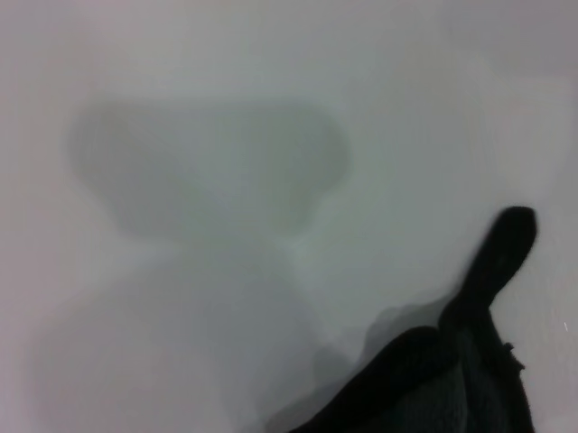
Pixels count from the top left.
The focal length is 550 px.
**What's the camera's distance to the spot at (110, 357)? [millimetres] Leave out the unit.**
201

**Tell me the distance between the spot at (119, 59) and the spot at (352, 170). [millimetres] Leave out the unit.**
102

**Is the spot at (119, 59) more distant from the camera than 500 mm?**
No

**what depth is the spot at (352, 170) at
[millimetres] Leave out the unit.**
221

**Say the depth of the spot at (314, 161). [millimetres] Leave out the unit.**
220

